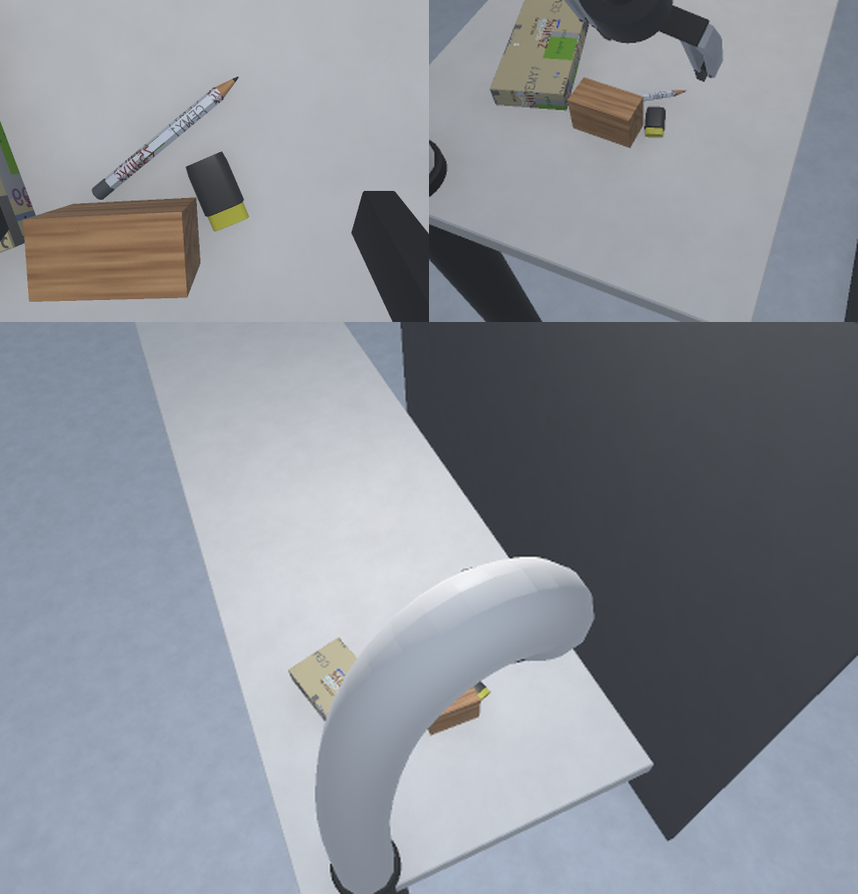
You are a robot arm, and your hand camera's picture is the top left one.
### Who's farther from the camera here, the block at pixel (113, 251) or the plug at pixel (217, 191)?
The plug

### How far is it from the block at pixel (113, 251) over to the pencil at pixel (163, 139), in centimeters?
~7.2 cm

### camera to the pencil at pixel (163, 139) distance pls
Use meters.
~0.214 m

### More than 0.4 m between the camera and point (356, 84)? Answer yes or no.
No

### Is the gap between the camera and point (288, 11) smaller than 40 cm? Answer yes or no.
Yes

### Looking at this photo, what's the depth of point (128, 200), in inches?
~8.9 in

